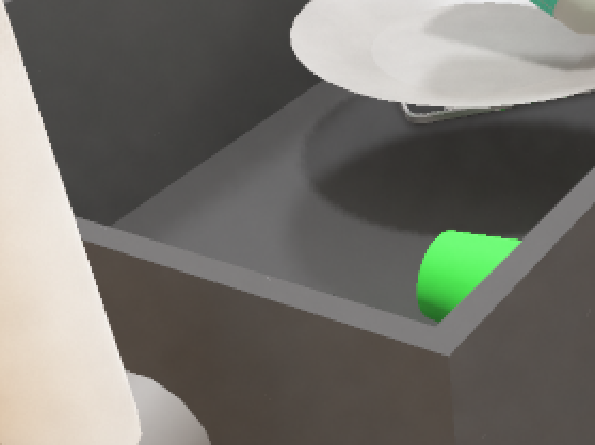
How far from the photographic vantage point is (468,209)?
31.84 inches

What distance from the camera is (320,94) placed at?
3.209 ft

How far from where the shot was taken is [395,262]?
76.7 cm

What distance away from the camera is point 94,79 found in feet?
2.644

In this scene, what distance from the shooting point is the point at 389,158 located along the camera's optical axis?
87.9 cm

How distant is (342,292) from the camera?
74.7 centimetres

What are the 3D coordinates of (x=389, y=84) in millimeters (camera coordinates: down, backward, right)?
(-82, -774, 54)

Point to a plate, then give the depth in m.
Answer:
(451, 39), 0.832 m

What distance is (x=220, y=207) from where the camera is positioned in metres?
0.849

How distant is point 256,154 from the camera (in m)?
0.907
